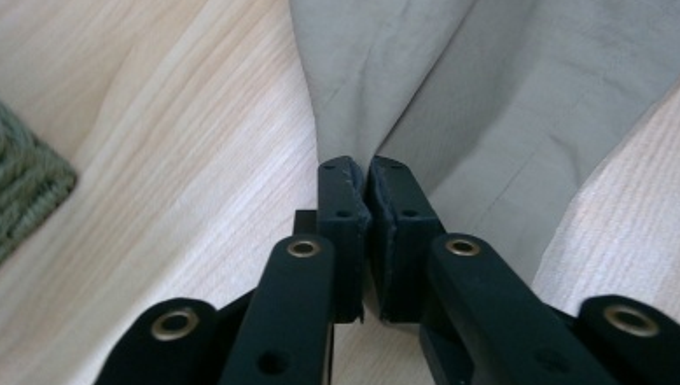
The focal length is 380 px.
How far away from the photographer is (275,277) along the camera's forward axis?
6.9cm

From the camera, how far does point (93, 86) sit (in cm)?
18.4

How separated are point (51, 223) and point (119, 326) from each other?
5.8 centimetres

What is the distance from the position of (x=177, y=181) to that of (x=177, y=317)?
103 mm

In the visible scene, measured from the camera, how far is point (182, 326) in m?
0.063

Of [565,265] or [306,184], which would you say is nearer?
[565,265]

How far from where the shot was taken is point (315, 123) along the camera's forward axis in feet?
0.485

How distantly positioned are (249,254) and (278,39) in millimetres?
103

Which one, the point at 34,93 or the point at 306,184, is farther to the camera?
the point at 34,93

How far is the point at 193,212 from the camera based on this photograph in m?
0.147

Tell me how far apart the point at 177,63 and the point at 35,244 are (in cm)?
9.9

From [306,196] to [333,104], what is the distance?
0.124ft

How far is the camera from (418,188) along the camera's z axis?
0.324 feet

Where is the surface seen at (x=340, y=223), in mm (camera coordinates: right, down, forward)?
(0, 7, 87)

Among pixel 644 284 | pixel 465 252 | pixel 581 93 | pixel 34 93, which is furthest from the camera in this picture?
pixel 34 93

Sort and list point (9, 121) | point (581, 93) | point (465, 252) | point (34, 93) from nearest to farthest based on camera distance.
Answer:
point (465, 252), point (581, 93), point (9, 121), point (34, 93)

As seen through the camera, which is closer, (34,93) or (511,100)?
(511,100)

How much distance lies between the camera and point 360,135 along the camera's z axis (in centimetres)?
14.1

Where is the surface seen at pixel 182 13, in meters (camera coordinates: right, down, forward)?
(-0.082, -0.093, 0.197)

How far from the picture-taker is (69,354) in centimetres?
13.0

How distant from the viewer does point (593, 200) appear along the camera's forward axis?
0.128 m

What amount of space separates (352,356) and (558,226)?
76 millimetres

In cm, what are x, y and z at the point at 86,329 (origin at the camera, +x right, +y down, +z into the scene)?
(-9.1, 4.9, 13.3)
